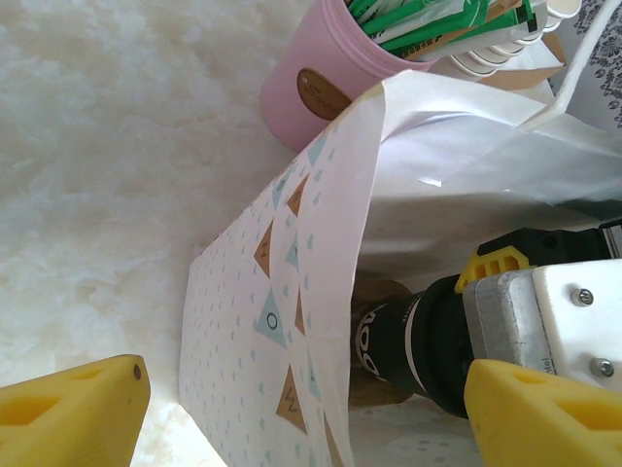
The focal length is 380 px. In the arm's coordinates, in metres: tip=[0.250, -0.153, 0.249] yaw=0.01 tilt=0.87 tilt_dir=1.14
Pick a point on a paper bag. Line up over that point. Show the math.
Paper bag: at (283, 321)
Spot straight below the gripper: (171, 363)
Error right in the image ≈ 0.007 m
Error up in the image ≈ 0.017 m
Image right, in the arm's axes = (cos(yaw), sin(yaw)) = (cos(0.01), sin(0.01)) = (1.000, 0.010)
Image up, in the arm's axes = (-sin(yaw), cos(yaw)) = (-0.010, 1.000)
Move = error right × image right + error up × image up = 0.007 × (1.000, 0.010) + 0.017 × (-0.010, 1.000) = (0.007, 0.017) m
Goal = tip + move = (0.250, -0.153) + (0.007, 0.017) = (0.257, -0.136) m
Distance to move = √(0.007² + 0.017²) = 0.018 m
Lined up already (within 0.02 m)? 0.018 < 0.02, so yes
